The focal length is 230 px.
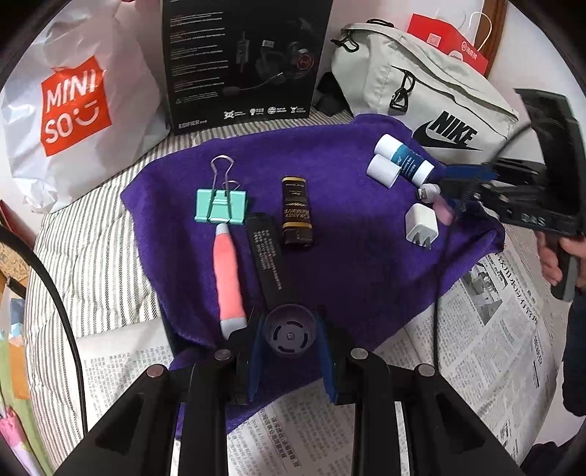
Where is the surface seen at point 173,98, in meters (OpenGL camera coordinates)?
(-0.147, 0.197, -0.205)

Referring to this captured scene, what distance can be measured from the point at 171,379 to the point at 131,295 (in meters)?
0.111

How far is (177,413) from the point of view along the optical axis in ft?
0.202

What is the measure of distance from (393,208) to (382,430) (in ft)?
0.696

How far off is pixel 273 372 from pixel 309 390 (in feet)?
0.089

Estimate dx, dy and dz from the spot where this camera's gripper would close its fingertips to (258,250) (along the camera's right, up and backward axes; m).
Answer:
(-0.021, 0.038, -0.027)

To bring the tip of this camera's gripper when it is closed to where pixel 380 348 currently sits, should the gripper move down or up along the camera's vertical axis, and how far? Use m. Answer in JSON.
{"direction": "down", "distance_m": 0.034}

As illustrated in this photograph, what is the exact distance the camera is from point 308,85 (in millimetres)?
261

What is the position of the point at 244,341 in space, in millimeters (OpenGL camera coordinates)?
(-19, -37, -90)

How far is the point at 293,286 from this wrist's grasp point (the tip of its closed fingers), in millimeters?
22

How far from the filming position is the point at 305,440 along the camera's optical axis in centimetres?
10.6

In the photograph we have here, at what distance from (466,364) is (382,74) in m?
0.362

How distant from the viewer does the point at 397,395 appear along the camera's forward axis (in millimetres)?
64

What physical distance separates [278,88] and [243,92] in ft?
0.164

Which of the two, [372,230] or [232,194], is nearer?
[232,194]

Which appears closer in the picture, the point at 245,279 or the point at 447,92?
the point at 245,279

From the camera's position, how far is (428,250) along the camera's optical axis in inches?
7.50

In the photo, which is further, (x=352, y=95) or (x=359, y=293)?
(x=352, y=95)

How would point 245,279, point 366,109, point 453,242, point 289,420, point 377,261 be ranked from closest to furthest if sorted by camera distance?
point 289,420, point 245,279, point 377,261, point 453,242, point 366,109

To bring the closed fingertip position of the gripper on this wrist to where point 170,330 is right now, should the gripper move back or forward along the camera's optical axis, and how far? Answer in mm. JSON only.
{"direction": "back", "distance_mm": 25}

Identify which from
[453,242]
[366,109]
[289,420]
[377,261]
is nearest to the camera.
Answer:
[289,420]

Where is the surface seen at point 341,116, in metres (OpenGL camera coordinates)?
(0.091, 0.242, -0.335)

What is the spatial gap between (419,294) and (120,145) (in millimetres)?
338

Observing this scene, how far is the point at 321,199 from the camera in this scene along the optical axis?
0.675 feet

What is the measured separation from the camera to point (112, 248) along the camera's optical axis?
160mm

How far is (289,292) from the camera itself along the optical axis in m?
0.144

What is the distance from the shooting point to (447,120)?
0.771 ft
